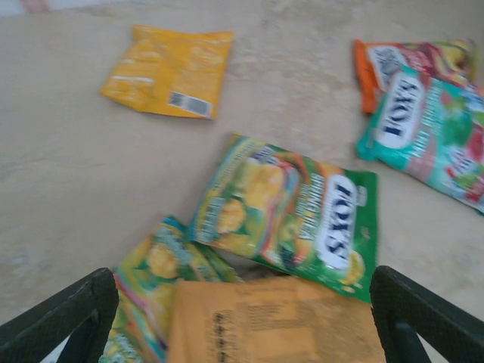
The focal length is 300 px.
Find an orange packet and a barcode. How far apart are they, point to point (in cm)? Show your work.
Orange packet: at (169, 73), depth ≈ 34.1 cm
Barcode: at (190, 103), depth ≈ 33.3 cm
Offset in the image plane ≈ 4.6 cm
Depth offset = 34.1 - 33.3 = 0.8 cm
Total distance = √(offset in the image plane² + depth offset²) = √(4.6² + 0.8²) = 4.7 cm
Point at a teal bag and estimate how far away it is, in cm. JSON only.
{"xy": [426, 128], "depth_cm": 30.5}
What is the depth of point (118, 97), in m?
0.330
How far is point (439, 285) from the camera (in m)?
0.271
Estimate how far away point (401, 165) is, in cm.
30.7
